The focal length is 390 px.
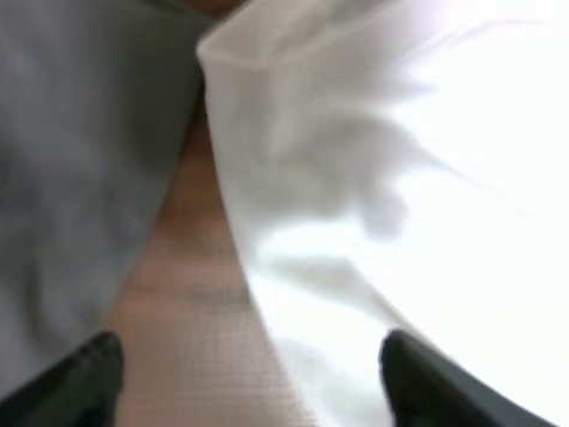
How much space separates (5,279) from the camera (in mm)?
114

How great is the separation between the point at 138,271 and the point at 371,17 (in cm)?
12.5

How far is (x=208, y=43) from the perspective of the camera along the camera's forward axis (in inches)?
5.16

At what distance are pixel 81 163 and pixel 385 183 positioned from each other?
107 mm

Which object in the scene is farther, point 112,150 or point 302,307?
point 302,307

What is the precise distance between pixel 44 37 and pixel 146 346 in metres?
0.119

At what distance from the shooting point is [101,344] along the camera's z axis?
3.16 inches

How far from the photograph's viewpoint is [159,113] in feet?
0.422

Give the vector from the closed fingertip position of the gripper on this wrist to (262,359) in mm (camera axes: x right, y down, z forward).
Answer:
(0, 26, 61)

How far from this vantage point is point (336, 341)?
154 mm

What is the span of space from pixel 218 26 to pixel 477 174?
0.341 feet

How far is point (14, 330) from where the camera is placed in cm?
11.7

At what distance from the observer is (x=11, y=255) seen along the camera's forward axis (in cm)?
11.6

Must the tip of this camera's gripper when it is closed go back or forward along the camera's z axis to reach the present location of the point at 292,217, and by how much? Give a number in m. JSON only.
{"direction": "forward", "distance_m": 0.047}

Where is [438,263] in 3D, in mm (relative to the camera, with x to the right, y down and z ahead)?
(57, 19, 148)

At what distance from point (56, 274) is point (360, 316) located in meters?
0.113

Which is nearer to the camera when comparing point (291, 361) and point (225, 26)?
point (225, 26)

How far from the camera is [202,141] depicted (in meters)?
0.139

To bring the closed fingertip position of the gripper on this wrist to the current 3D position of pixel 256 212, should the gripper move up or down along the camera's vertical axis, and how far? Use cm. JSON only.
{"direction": "up", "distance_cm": 3.4}

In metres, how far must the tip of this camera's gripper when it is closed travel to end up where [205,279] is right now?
0.059

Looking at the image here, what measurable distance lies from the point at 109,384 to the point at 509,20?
15.9 cm

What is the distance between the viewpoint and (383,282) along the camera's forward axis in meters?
0.149

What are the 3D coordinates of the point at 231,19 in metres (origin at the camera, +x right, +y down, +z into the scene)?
(-0.018, -0.066, 0.130)

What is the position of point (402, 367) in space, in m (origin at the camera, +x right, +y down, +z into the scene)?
(0.025, 0.033, 0.085)

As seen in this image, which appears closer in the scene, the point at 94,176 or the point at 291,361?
the point at 94,176
